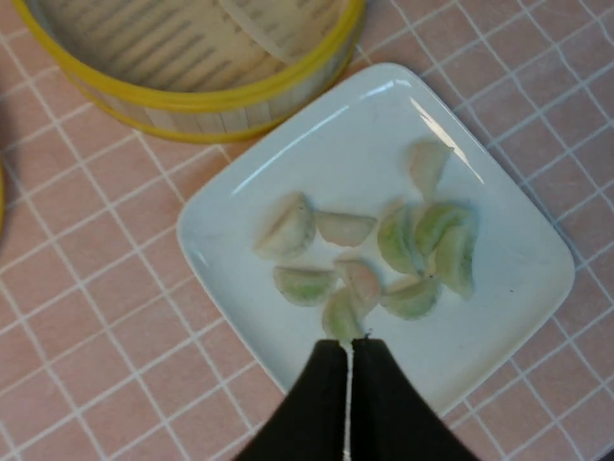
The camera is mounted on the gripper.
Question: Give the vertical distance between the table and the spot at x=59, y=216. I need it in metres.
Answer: 0.000 m

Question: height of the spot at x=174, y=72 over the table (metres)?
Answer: 0.030 m

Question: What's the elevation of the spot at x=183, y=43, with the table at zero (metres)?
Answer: 0.030 m

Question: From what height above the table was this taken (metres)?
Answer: 0.439 m

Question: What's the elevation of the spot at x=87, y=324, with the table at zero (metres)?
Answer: 0.000 m

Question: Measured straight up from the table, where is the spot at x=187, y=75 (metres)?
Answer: 0.030 m

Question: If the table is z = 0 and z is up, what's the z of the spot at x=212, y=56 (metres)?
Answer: 0.029 m

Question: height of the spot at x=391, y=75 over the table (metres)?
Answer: 0.023 m

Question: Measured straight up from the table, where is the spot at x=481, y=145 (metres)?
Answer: 0.019 m

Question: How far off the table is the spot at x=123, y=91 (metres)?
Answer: 0.067 m

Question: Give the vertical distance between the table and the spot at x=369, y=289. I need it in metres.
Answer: 0.018 m

